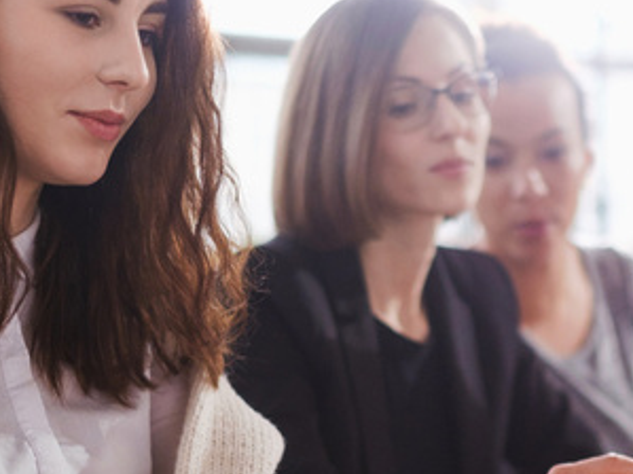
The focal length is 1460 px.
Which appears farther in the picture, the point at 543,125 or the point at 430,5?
the point at 543,125

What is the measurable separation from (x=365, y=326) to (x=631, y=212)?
3.83 meters

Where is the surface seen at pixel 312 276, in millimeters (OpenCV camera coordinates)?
(-6, 56, 2105)

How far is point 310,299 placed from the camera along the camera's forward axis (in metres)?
2.06

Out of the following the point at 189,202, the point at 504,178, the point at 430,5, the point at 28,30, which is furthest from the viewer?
the point at 504,178

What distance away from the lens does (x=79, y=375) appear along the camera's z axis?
1.38m

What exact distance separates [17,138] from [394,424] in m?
0.90

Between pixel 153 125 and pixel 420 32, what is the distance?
77cm

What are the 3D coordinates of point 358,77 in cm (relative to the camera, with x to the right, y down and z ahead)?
(6, -24, 217)

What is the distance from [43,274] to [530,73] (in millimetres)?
1497

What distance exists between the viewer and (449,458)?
7.04 ft

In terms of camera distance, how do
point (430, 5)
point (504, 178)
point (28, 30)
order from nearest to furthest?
1. point (28, 30)
2. point (430, 5)
3. point (504, 178)

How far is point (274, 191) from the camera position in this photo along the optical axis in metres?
2.25

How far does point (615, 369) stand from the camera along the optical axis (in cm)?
264

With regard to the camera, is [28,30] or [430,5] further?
[430,5]

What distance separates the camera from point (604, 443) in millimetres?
2359

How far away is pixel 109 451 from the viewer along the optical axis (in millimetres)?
1365

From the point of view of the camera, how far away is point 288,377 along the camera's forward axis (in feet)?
6.54

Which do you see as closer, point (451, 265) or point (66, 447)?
point (66, 447)

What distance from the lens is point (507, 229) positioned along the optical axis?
2.71 m

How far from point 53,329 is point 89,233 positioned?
0.14m

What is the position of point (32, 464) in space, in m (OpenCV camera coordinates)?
(-0.24, 0.20, 1.29)

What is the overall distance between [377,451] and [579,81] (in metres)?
1.07
